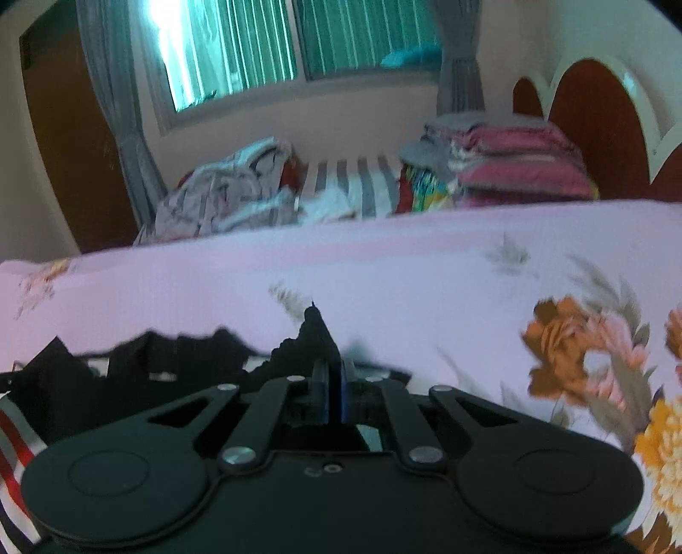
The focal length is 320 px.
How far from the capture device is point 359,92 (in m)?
1.43

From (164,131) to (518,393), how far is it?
6.659ft

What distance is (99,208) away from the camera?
1.73 m

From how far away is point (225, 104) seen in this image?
145.9 centimetres

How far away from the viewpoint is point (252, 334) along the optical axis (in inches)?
10.76

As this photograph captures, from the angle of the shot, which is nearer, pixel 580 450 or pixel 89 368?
pixel 580 450

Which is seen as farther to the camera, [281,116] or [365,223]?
[281,116]

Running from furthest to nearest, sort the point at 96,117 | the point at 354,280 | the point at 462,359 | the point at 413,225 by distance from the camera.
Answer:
the point at 96,117, the point at 413,225, the point at 354,280, the point at 462,359

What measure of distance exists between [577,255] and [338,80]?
1.56 metres

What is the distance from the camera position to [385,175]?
1342 mm

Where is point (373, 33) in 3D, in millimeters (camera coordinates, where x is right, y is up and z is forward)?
(203, 1429, 1321)

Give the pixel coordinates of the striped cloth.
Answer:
[13, 431]

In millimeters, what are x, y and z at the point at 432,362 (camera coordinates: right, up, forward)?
(71, -52, 223)

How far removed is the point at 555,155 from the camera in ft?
2.32

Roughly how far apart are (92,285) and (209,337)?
0.983ft

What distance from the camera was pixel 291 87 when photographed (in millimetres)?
1420

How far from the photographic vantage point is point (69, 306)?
0.36 metres

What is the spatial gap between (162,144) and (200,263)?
1685 millimetres
